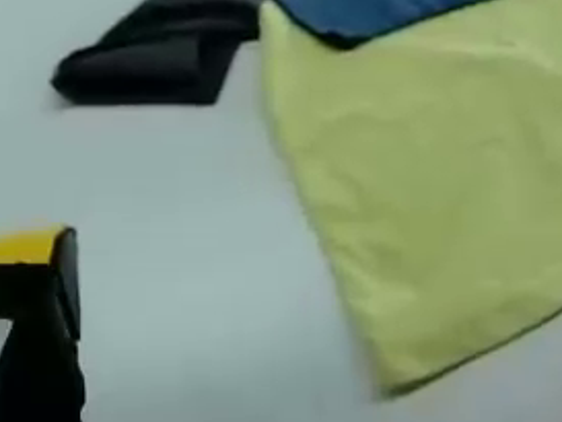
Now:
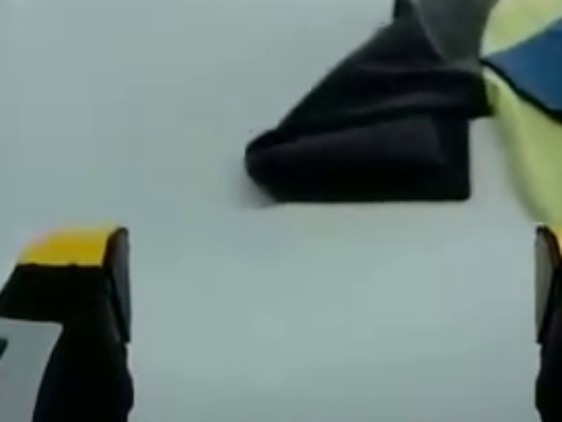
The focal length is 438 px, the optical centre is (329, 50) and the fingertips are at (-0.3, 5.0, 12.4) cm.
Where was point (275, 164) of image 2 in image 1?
[73, 75]
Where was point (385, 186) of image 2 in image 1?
[151, 91]
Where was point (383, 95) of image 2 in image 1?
[172, 21]
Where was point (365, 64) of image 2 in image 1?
out of view
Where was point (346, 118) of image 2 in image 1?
[132, 39]
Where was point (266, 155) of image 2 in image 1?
[68, 68]
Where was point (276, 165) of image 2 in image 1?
[73, 76]
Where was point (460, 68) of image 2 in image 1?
[246, 0]
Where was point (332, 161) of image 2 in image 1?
[114, 72]
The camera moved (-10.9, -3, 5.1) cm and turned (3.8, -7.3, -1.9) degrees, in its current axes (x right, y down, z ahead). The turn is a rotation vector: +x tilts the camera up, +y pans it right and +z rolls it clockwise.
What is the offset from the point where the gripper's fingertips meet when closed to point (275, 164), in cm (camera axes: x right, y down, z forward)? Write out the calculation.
Same point in image 1: (73, 75)
Lens distortion: too large to triangulate
Depth ≈ 21.8 cm
Right of the camera = (x - centre x) * depth / focal length = (275 - 329) * 21.8 / 438 = -2.7 cm
Down from the camera = (y - centre y) * depth / focal length = (164 - 50) * 21.8 / 438 = 5.7 cm
Offset = (right, down, depth) - fingertips = (-2.7, 5.7, 21.8) - (-0.3, 5.0, 12.4) = (-2.4, 0.7, 9.4) cm
Is that point where the fingertips would close? no
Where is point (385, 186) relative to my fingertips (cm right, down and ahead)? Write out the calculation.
Same point in image 1: (151, 91)
Lens distortion: too large to triangulate
Depth ≈ 22.2 cm
Right of the camera ≈ 3.0 cm
Down from the camera ≈ 7.2 cm
Offset = (right, down, depth) - fingertips = (3.0, 7.2, 22.2) - (-0.3, 5.0, 12.4) = (3.3, 2.2, 9.8) cm
Is that point where the fingertips would close? no
